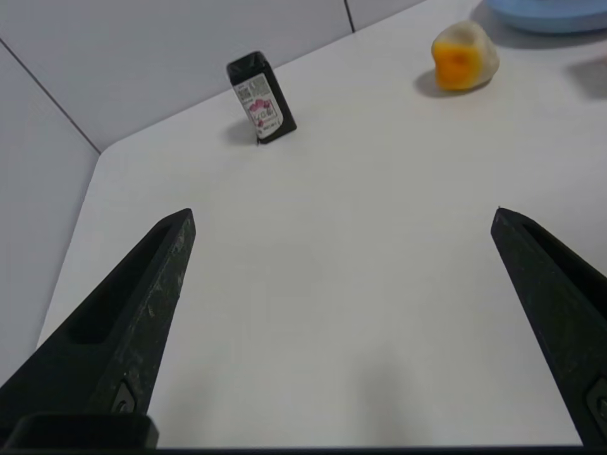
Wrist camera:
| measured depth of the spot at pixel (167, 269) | 4.0 inches |
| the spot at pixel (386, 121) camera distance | 15.2 inches |
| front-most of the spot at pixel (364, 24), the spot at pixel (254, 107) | the spot at pixel (254, 107) |
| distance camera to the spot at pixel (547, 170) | 10.9 inches |
